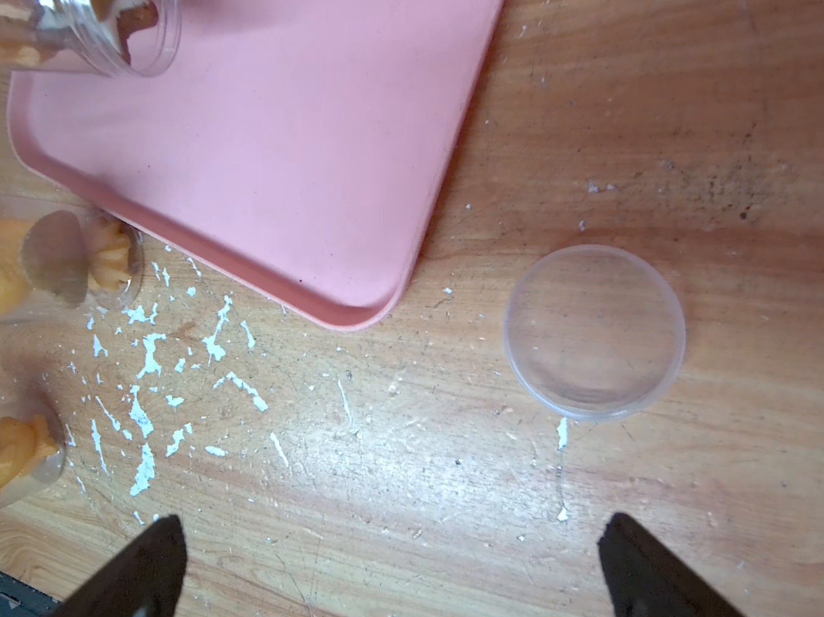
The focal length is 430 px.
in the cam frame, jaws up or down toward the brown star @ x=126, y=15 up
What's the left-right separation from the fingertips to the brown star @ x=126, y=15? 12.1 centimeters left
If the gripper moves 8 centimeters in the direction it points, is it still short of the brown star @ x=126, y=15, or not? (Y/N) Y
